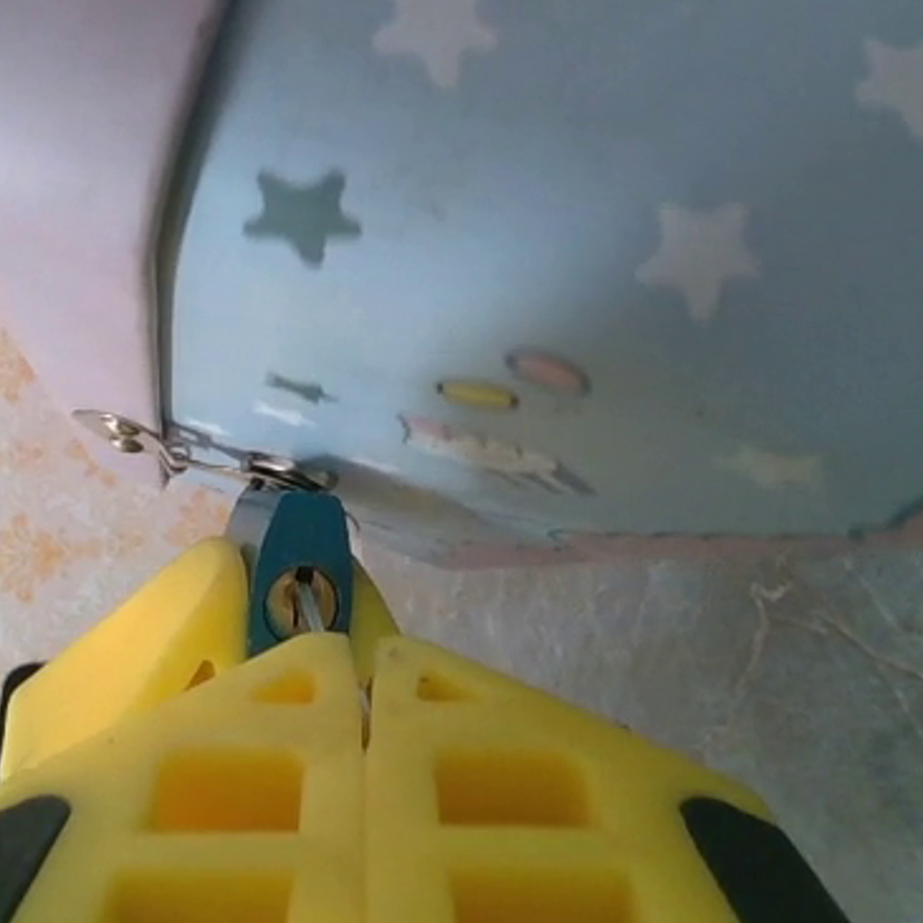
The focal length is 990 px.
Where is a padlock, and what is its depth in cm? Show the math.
Pixel: (304, 537)
Edge pixels: (252, 573), (355, 570)
Span in pixels = sqrt((355 - 252)^2 + (573 - 570)^2) = 103 px
Real span ≈ 1.1 cm
Depth = focal length * real span / span in pixels = 990 * 1.1 / 103 = 10.6 cm
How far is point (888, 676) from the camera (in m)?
0.162
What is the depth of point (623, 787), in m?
0.065
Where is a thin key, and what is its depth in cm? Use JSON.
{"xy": [307, 598], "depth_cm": 10.4}
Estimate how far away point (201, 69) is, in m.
0.067
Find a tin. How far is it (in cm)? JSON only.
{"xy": [641, 147], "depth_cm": 6.6}
